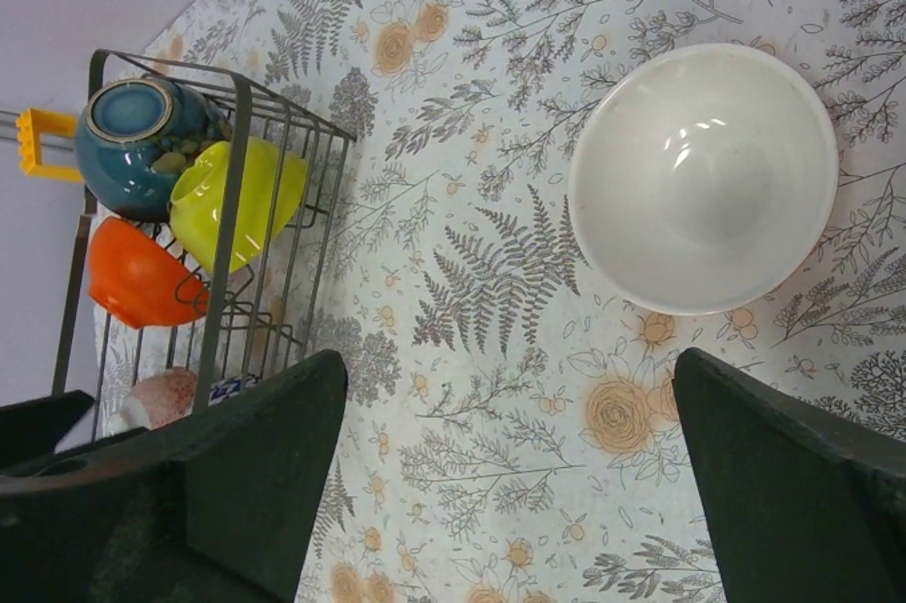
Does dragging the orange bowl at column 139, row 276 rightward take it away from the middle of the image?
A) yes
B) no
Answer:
B) no
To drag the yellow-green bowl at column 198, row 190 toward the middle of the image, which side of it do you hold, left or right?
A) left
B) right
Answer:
B) right
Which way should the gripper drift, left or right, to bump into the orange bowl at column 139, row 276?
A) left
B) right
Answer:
A) left
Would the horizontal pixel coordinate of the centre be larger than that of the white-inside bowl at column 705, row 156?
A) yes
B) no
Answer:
B) no
